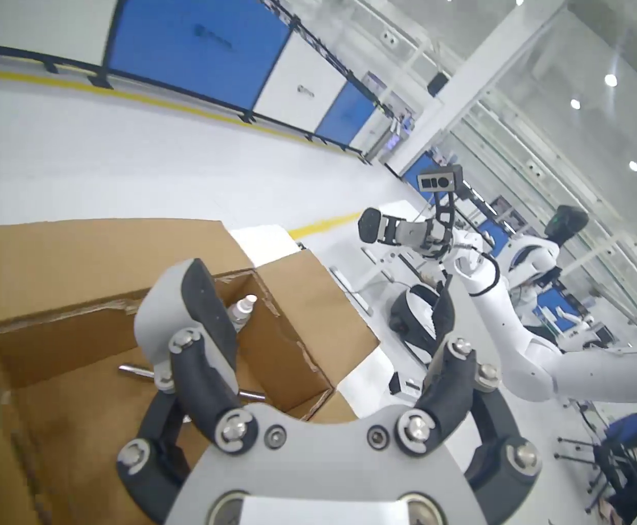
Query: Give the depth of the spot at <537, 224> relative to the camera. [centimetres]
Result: 547.7cm
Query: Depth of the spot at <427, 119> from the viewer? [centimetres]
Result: 453.9cm
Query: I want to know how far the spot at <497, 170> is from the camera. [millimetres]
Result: 5703mm
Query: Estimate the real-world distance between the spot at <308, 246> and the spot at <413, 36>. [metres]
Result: 5.745m
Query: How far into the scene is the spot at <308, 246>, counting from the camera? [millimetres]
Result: 2083mm
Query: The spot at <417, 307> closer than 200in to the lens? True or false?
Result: true
